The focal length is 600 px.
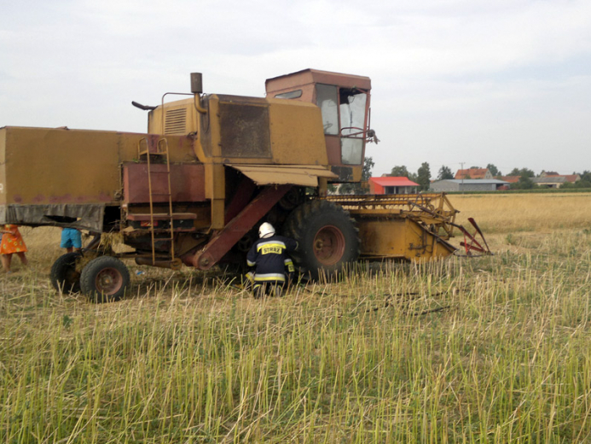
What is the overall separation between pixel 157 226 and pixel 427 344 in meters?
3.69

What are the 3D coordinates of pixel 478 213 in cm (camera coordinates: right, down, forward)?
(684, -34, 2236)

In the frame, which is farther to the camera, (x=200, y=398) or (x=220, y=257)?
(x=220, y=257)

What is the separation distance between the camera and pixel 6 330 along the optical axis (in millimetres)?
4805

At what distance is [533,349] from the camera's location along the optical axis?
4.81 m

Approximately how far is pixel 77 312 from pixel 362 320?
3.09 metres

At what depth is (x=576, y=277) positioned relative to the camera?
818cm

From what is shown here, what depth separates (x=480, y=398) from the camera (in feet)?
12.5

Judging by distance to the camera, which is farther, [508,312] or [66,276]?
[66,276]

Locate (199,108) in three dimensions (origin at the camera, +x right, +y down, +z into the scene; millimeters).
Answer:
(-1209, -1428, 7467)

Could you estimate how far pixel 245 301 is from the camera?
708 cm

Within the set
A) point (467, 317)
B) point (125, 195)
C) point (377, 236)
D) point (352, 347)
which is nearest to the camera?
point (352, 347)

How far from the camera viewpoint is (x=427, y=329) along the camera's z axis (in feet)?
17.7

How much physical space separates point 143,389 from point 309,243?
448cm

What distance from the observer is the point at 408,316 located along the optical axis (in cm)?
554

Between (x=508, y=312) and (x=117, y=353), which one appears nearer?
(x=117, y=353)

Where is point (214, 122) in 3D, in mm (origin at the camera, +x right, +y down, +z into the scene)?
(-1027, -1259, 7542)

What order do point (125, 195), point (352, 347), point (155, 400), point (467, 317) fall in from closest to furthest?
point (155, 400), point (352, 347), point (467, 317), point (125, 195)

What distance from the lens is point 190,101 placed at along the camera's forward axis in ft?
25.6

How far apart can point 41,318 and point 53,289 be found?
6.40ft

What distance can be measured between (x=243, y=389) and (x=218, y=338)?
134cm

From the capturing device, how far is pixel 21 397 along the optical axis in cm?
349

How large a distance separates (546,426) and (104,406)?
261 cm
